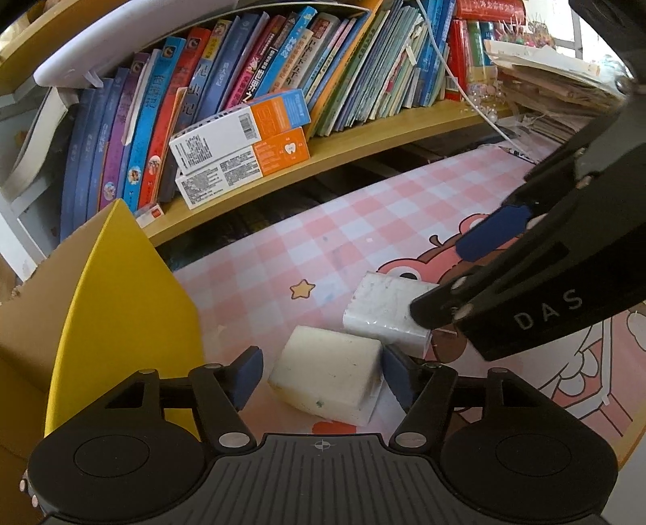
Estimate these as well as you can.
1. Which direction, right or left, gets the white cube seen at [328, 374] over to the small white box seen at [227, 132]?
left
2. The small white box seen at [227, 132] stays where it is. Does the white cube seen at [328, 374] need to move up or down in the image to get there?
up
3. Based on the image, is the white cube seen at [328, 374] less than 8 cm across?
yes
